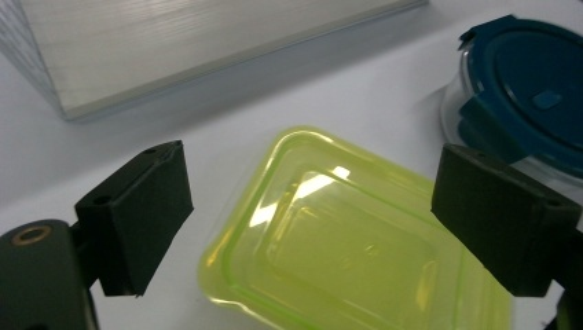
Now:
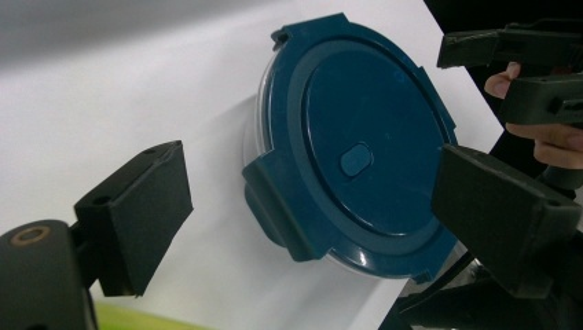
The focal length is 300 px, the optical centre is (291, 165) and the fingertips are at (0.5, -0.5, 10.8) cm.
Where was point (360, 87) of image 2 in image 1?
[537, 57]
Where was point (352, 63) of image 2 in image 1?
[527, 43]
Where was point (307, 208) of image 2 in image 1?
[513, 125]
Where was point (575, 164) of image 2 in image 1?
out of view
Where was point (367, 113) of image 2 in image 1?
[548, 72]
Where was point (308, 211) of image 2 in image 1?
[514, 126]
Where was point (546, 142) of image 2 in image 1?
out of view
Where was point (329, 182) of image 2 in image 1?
[527, 113]
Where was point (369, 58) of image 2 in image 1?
[539, 38]
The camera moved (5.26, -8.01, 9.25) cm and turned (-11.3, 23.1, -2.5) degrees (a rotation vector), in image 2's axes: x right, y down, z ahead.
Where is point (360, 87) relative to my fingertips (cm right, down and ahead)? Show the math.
Same point in image 1: (537, 57)
Lens distortion: small
With the camera's turn undone = (537, 57) rotated by (11.3, -23.1, 2.5) degrees = (394, 23)
Disparity in y = 23 - 87 = -64 px
Pixels from centre = 23 - 165 = -142 px
Depth = (focal length × move down - pixels from centre × move ahead) / disparity = (300 × (-8.01) - (-142) × 9.25) / (-64) = (-2403 - (-1313.5)) / (-64) = -1089.5 / (-64) = 17.0 cm
Right of the camera = (x - centre x) × depth / focal length = (360 - 291) × 17.0 / 300 = 3.9 cm
Down from the camera = (y - centre y) × depth / focal length = (87 - 165) × 17.0 / 300 = -4.4 cm
From the fingertips = (right, down, depth) - fingertips = (3.9, -4.4, 17.0) - (0.5, -0.5, 10.8) = (3.4, -3.9, 6.2) cm
Between the fingers? no
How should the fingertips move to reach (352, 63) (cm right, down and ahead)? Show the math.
Same point in image 1: (527, 43)
Lens distortion: small
With the camera's turn undone = (527, 43) rotated by (11.3, -23.1, 2.5) degrees = (389, 8)
Disparity in y = 8 - 63 = -55 px
Pixels from centre = 8 - 165 = -157 px
Depth = (focal length × move down - pixels from centre × move ahead) / disparity = (300 × (-8.01) - (-157) × 9.25) / (-55) = (-2403 - (-1452.25)) / (-55) = -950.75 / (-55) = 17.3 cm
Right of the camera = (x - centre x) × depth / focal length = (352 - 291) × 17.3 / 300 = 3.5 cm
Down from the camera = (y - centre y) × depth / focal length = (63 - 165) × 17.3 / 300 = -5.9 cm
From the fingertips = (right, down, depth) - fingertips = (3.5, -5.9, 17.3) - (0.5, -0.5, 10.8) = (3.0, -5.4, 6.5) cm
Between the fingers? no
